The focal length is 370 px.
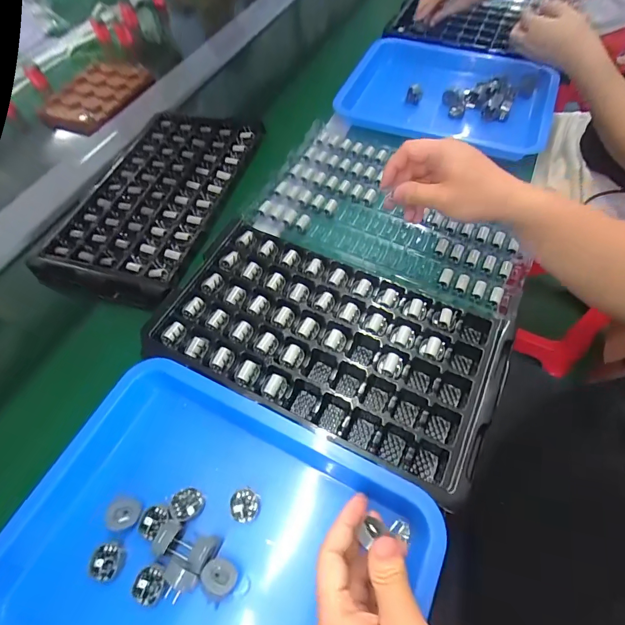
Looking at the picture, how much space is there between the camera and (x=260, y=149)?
60.6 cm

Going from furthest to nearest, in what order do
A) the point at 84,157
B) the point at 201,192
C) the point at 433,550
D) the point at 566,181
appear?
the point at 84,157, the point at 566,181, the point at 201,192, the point at 433,550

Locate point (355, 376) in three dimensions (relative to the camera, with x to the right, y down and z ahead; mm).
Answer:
(46, 70, 398)

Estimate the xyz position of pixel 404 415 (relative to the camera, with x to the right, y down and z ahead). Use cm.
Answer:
(9.5, 10.6, 37.9)

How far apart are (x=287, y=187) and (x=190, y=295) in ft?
0.71

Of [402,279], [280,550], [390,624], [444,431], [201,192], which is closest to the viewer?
[390,624]

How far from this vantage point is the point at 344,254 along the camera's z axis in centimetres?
46.9

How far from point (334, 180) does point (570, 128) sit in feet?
2.13

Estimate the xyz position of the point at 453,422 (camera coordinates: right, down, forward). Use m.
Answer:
(0.140, 0.110, 0.367)

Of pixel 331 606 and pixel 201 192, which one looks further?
pixel 201 192

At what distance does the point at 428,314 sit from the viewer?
0.42 m

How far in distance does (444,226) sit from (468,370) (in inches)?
7.59

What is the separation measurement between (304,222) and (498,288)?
0.26 meters

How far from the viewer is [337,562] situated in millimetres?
252

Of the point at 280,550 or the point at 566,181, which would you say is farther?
the point at 566,181

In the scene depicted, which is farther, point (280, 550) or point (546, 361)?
point (546, 361)

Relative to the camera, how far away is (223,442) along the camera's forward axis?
16.85 inches

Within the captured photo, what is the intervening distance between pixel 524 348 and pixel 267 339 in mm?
943

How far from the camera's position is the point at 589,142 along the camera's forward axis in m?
0.72

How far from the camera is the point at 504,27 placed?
72.4 cm

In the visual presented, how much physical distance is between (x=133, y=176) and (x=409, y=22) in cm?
60.9

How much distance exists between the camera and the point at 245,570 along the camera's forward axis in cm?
31.4

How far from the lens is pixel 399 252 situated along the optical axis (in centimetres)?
47.1
